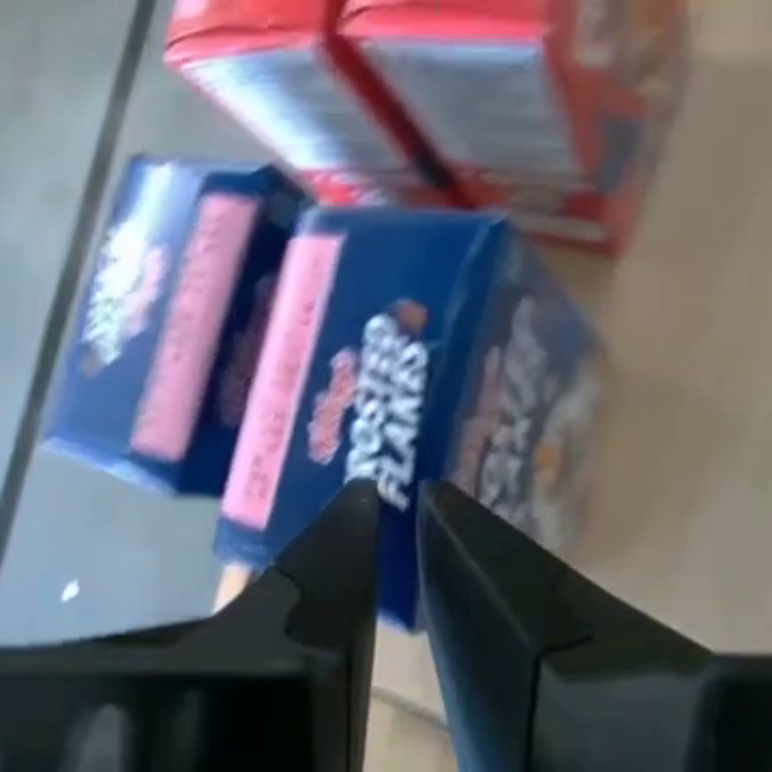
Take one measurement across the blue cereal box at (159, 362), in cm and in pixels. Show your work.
True span ≈ 6.6 cm
Endpoints: (127, 478), (215, 166)
Span in the image = √((215 - 127)² + (478 - 166)²) = 324 px
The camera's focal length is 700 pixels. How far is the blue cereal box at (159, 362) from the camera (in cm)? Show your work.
Distance = focal length · true span / span in the image = 700 · 6.6 / 324 = 14.3 cm
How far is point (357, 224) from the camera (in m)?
0.12
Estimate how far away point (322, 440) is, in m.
0.12
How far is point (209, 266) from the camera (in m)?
0.14
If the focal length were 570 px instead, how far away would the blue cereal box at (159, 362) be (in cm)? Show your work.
Distance = focal length · true span / span in the image = 570 · 6.6 / 324 = 11.6 cm
